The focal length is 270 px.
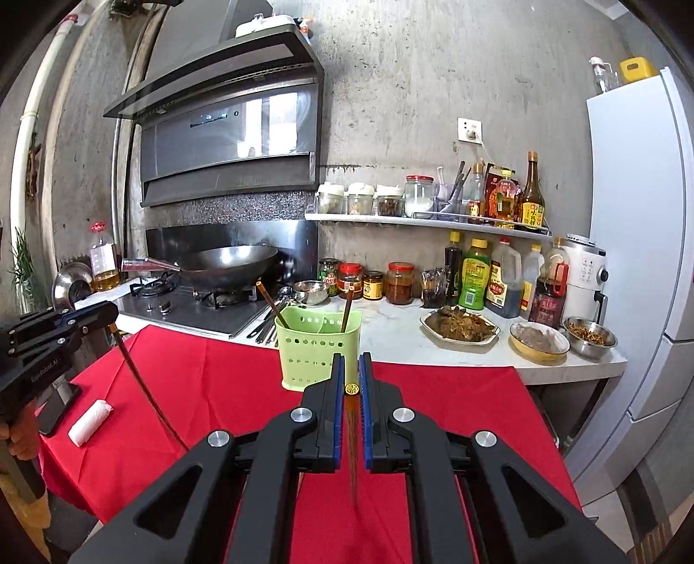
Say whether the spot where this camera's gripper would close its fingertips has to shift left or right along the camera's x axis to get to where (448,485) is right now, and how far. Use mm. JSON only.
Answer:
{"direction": "right", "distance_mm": 20}

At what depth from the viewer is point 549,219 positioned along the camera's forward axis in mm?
768

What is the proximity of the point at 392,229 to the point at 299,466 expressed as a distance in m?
0.89

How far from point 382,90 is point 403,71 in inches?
4.54

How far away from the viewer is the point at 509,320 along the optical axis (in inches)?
30.40

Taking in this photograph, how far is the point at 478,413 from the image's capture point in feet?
1.31

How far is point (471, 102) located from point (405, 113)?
252mm

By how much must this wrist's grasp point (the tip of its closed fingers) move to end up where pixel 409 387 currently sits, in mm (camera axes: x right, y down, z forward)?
(111, 137, 351)

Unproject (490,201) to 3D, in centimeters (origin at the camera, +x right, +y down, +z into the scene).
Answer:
(45.0, -30.4, 73.4)

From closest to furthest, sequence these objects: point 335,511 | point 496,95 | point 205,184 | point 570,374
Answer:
point 335,511 < point 570,374 < point 496,95 < point 205,184

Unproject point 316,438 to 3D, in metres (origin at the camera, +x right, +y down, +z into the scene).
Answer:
(-0.009, 0.040, 0.067)

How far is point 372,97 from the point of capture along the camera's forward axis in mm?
737

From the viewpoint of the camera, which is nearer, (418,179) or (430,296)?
(418,179)

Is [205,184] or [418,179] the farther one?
[205,184]

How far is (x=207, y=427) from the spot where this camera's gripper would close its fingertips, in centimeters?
36.7

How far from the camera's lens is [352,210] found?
2.624 ft

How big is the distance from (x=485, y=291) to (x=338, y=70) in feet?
3.16

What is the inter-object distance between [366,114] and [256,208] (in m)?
0.53

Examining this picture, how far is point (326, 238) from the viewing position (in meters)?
0.94

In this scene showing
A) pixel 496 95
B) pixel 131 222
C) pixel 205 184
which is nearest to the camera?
pixel 496 95

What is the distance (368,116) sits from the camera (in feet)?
2.51

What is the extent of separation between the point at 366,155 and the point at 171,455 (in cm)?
95.3

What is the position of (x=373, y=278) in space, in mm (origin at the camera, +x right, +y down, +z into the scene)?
(78, -60, 910)

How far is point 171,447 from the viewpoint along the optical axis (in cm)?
29.4

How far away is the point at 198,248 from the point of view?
1.03 meters

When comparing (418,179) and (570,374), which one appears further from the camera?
(418,179)

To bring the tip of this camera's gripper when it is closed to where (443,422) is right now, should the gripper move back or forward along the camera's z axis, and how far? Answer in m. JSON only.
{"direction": "forward", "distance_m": 0.257}
